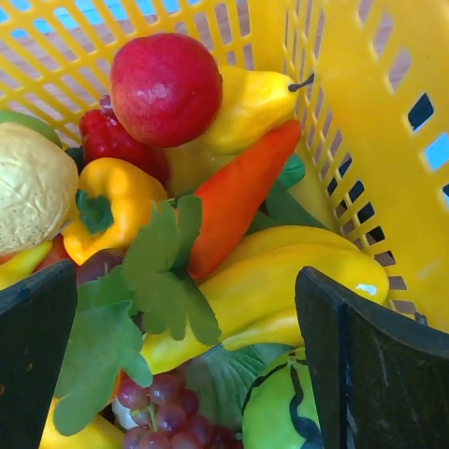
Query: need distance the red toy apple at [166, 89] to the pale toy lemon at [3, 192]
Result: roughly 10.9 cm
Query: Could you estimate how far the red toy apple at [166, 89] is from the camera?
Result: Somewhere near 23.9 cm.
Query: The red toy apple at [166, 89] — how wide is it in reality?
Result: 6.9 cm or so.
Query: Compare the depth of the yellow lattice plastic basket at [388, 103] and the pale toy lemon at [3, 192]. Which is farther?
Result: The farther one is the pale toy lemon.
